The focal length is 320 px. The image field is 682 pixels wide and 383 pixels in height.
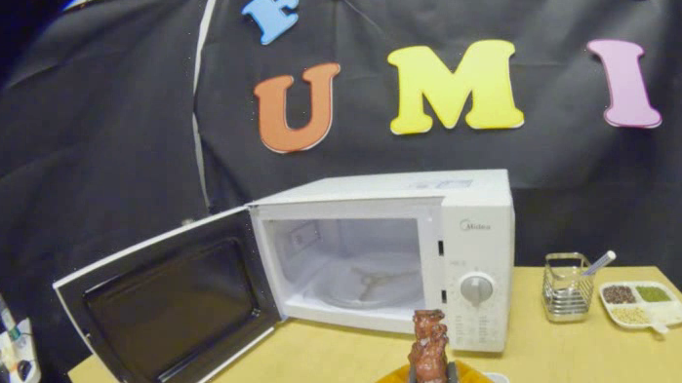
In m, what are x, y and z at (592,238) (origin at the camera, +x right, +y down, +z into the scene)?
(0.642, 0.114, 0.604)

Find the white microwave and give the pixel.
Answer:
(417,256)

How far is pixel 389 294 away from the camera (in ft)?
1.75

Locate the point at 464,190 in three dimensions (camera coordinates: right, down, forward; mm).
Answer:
(173, -5, 416)

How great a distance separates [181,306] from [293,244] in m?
0.27

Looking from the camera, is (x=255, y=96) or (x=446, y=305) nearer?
(x=446, y=305)

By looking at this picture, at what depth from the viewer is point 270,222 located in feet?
1.83

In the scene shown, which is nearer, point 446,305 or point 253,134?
point 446,305

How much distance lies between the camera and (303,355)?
437 millimetres

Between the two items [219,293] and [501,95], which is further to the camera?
[501,95]

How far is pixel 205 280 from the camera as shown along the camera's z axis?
0.46 metres

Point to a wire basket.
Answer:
(569, 287)

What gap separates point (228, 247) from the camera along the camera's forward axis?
502mm

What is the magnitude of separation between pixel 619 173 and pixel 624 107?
210mm

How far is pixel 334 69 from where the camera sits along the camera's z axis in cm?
88.6

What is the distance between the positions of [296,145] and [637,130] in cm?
97.9

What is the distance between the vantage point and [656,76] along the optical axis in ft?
1.48

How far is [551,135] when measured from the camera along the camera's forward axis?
0.64 m

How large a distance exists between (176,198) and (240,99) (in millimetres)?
441
